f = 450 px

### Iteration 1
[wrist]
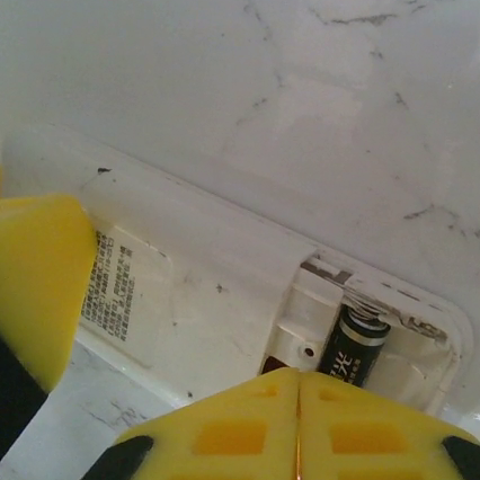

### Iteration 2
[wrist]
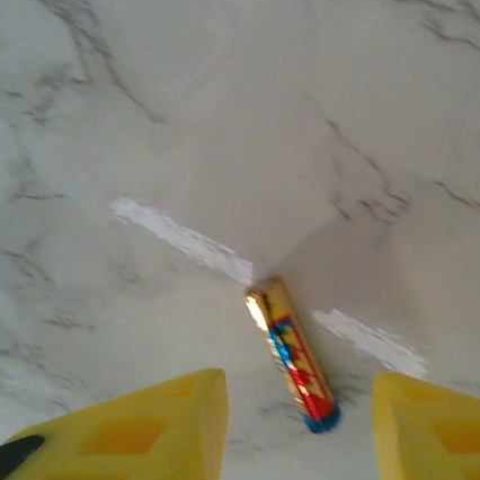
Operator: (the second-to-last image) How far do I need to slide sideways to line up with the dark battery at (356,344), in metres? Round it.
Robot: 0.01 m to the right.
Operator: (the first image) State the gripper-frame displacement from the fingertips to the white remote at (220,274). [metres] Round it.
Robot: 0.02 m to the left, 0.02 m up and 0.01 m forward.
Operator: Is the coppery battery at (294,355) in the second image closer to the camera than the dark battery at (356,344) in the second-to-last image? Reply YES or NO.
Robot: NO.
